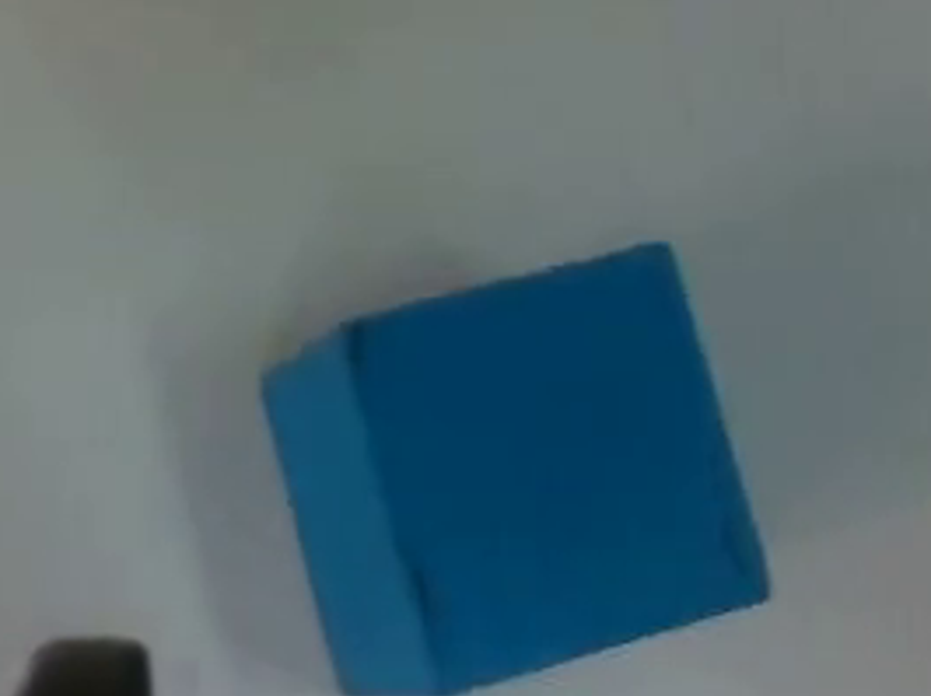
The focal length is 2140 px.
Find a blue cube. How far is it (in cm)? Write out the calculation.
Location: (505, 456)
Endpoints: (302, 537), (722, 417)
Apparent span = √((722 − 302)² + (537 − 417)²) = 437 px
Physical span ≈ 6.3 cm
Depth = focal length × physical span / apparent span = 2140 × 6.3 / 437 = 30.9 cm
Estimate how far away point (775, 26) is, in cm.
35.6
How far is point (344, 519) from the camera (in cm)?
29.6
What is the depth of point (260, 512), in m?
0.321
